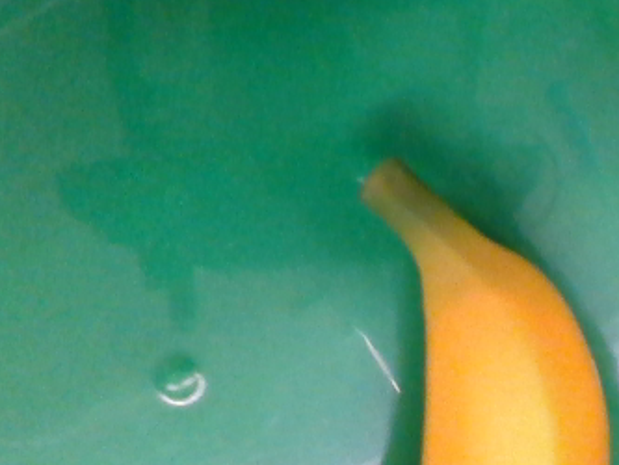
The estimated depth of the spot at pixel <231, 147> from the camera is 21.9 cm.
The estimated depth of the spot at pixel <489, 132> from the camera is 22.0 cm.
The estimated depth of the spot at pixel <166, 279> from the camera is 22.4 cm.
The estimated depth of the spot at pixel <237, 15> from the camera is 21.4 cm.
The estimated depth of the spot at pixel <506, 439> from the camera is 19.6 cm.
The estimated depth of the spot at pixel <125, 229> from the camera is 22.1 cm.
